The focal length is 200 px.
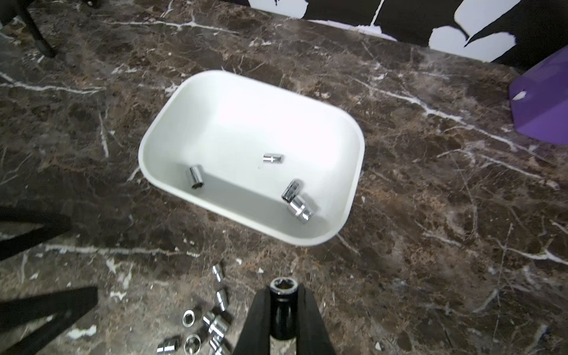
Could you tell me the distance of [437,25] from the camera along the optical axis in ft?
1.175

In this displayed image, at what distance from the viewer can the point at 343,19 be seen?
15.81 inches

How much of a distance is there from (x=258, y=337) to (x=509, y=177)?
1.309ft

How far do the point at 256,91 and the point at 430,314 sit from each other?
1.089 ft

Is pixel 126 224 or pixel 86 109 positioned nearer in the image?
pixel 126 224

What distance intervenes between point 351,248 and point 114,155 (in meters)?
0.361

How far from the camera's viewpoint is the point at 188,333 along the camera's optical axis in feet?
0.717

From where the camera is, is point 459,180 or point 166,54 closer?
point 459,180

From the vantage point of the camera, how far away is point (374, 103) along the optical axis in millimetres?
332

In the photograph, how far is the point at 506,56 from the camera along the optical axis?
0.353 metres

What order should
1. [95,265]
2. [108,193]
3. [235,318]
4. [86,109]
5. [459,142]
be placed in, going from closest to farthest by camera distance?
[235,318] < [95,265] < [108,193] < [459,142] < [86,109]

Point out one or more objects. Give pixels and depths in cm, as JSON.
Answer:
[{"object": "dark socket", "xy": [284, 320], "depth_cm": 8.2}, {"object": "storage box", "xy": [159, 129], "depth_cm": 23.9}]

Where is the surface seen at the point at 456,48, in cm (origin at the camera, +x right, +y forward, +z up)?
(33.1, 37.5, 23.4)

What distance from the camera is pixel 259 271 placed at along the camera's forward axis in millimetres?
242

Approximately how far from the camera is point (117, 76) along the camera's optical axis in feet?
1.179

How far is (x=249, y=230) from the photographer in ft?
0.852

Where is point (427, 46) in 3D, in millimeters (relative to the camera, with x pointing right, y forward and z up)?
(286, 390, 245)

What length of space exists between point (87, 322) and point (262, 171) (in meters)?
0.257
